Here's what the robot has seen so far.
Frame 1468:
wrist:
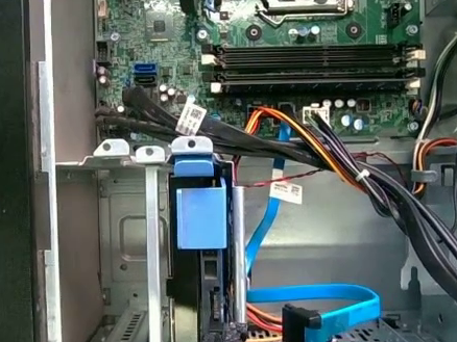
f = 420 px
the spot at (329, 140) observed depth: 27.2cm.
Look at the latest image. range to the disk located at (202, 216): 17.5cm.
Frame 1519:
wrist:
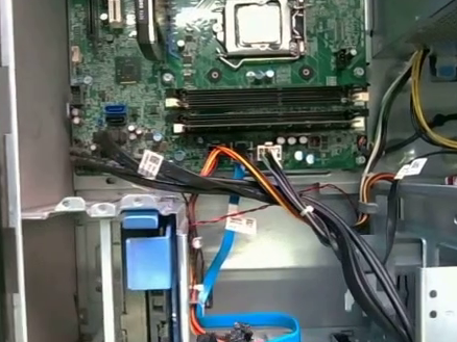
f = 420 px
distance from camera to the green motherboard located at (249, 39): 34.1cm.
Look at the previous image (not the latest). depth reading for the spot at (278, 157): 26.5cm.
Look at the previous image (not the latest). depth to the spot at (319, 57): 31.2cm.
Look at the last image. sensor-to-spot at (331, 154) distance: 35.0cm.
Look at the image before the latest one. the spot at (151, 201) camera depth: 17.7cm.
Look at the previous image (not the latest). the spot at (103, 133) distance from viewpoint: 30.4cm.
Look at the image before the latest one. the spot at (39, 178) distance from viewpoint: 16.0cm.
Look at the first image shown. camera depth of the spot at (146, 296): 32.4cm.
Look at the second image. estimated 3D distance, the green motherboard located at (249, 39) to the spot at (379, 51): 10.6cm.
